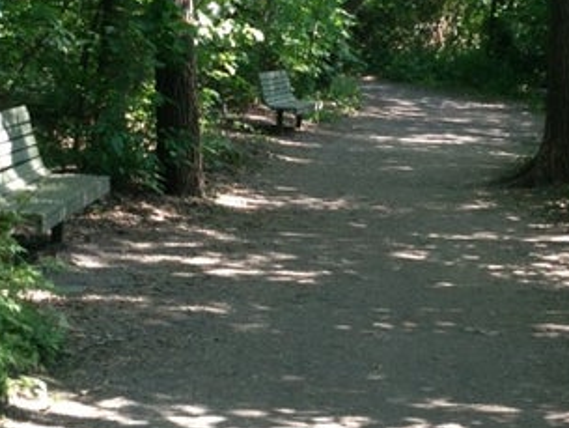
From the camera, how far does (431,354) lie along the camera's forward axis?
7923 millimetres

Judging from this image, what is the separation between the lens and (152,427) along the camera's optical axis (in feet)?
20.6

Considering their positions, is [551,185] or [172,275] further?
[551,185]

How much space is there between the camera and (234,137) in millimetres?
18973

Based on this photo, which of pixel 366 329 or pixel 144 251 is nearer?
pixel 366 329

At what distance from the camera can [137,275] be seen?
381 inches

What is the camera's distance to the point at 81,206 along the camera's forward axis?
33.2 ft

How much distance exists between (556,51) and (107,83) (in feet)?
17.6

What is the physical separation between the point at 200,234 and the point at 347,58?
17641 millimetres

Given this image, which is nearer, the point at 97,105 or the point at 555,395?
the point at 555,395

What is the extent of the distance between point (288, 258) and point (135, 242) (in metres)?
1.22

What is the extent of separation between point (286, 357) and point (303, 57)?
1597cm

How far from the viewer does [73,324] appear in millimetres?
8061

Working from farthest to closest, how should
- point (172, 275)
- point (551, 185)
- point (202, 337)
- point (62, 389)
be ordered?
point (551, 185), point (172, 275), point (202, 337), point (62, 389)

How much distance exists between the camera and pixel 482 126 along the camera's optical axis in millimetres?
24854

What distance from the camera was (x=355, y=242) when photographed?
11.8 m

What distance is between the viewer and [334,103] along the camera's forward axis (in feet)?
85.4

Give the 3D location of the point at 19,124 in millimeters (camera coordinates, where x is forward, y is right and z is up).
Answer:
(10688, -2004, 680)

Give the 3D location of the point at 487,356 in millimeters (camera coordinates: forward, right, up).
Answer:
(7944, 1181, -826)

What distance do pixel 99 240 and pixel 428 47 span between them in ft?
96.2

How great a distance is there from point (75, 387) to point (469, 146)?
1470cm

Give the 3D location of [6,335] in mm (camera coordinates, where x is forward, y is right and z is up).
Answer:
(6483, -1276, -560)

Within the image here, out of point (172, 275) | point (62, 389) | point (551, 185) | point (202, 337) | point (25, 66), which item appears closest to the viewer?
point (62, 389)
